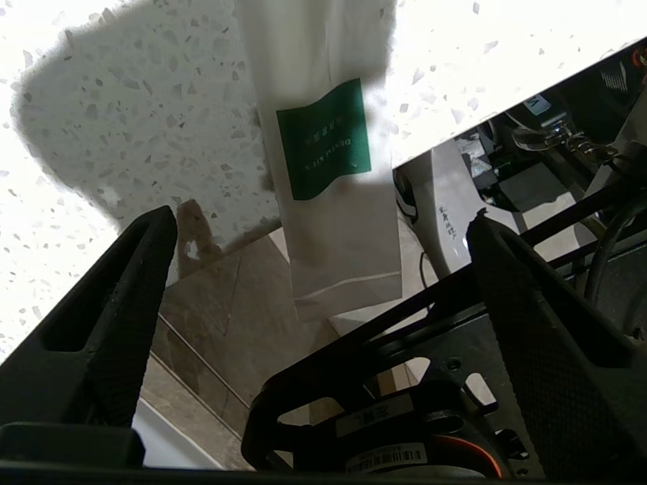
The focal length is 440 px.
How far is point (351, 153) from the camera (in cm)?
13.4
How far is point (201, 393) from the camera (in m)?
0.610
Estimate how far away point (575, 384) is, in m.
0.077
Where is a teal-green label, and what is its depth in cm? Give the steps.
Pixel: (323, 126)
Edges: (283, 148), (366, 132)
Span in pixels = √((366 - 283)² + (148 - 132)²) = 85 px
Physical span ≈ 2.6 cm
Distance = focal length × physical span / span in pixels = 440 × 2.6 / 85 = 13.5 cm
